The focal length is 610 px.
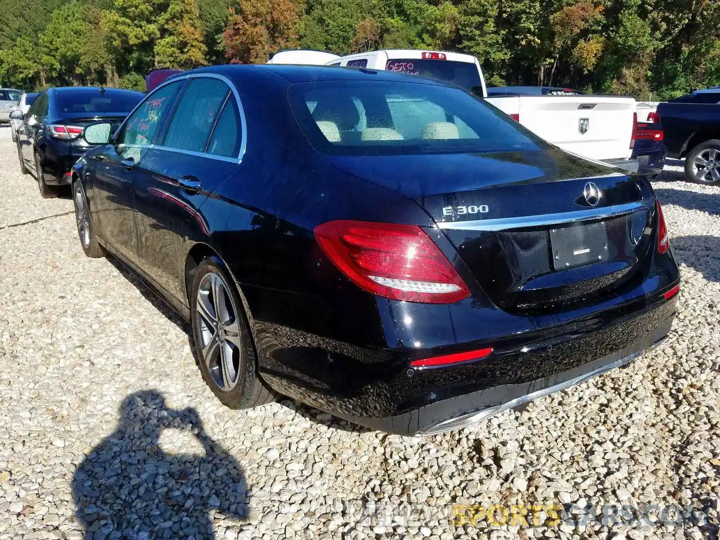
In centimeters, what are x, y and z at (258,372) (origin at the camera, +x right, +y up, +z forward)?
(-45, -46, 272)

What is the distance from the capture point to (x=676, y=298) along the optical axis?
2790 millimetres

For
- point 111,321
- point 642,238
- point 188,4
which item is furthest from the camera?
point 188,4

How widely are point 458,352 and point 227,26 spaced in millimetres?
51239

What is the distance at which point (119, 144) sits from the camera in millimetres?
4584

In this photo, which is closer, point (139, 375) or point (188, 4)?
point (139, 375)

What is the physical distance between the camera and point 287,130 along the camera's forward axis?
2644 millimetres

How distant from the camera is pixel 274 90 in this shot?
2896mm

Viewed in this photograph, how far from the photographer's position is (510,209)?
84.9 inches

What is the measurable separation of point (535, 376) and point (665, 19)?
3356cm

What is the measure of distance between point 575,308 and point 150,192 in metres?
2.49

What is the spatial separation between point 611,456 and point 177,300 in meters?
2.40

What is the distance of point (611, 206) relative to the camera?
2.41m

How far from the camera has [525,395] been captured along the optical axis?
2308 millimetres

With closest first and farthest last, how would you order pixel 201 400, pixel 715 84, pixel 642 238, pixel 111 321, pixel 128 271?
pixel 642 238
pixel 201 400
pixel 111 321
pixel 128 271
pixel 715 84

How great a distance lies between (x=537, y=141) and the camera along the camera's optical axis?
3.10 m

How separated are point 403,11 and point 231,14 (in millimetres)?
13190

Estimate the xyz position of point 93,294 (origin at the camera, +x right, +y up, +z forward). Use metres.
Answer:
(-2.12, -0.19, 4.87)

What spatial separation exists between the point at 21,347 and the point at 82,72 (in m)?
62.6

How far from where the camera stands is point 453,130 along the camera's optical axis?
299cm

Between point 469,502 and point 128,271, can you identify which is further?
point 128,271

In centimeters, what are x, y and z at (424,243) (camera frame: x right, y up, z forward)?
(22, 9, 205)

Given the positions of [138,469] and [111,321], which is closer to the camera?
[138,469]
